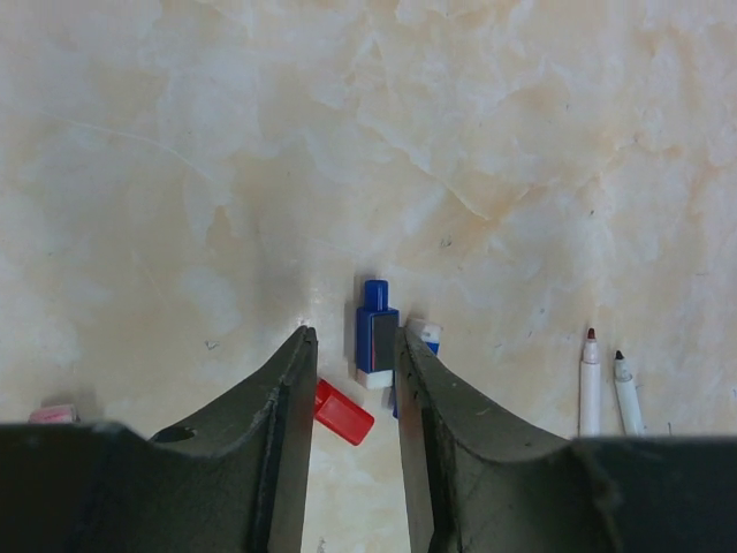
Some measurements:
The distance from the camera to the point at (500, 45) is 20.7 cm.
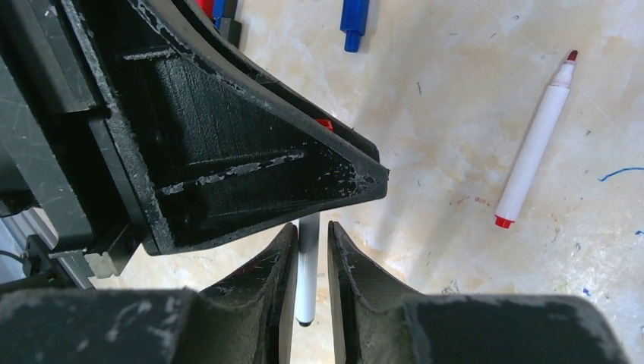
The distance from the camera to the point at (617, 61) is 14.5 cm.
